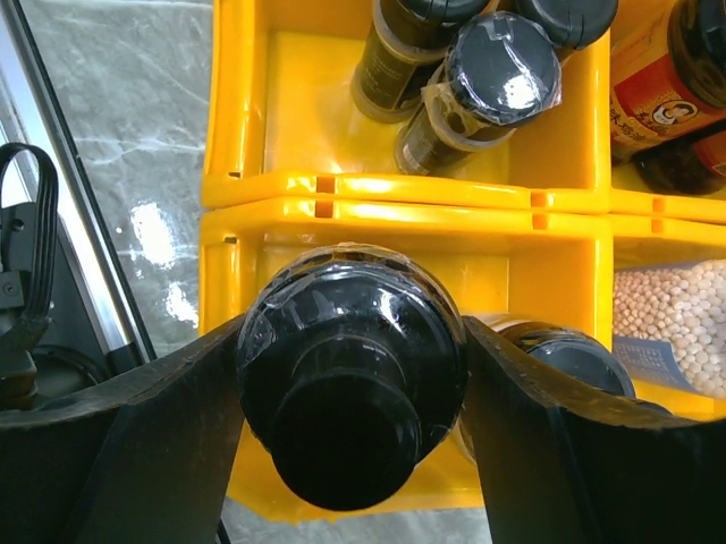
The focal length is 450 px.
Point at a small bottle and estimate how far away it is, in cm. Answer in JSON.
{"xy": [497, 78], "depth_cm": 15.2}
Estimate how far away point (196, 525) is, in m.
0.100
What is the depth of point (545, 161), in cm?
22.2
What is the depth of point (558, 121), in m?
0.211
